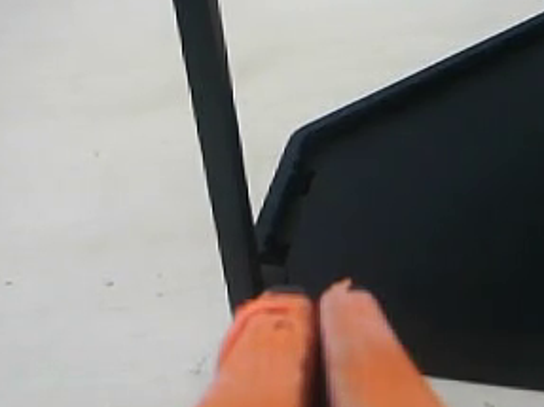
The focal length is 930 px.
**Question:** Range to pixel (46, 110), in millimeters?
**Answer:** roughly 513 millimeters

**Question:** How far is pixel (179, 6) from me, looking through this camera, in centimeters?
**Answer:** roughly 27.2 centimeters

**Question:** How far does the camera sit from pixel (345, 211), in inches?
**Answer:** roughly 15.9 inches

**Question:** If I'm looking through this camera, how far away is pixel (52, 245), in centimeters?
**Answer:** roughly 42.2 centimeters

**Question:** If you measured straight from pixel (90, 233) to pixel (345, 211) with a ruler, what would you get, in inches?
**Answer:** roughly 4.6 inches

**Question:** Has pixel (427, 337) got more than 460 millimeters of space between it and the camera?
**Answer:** no

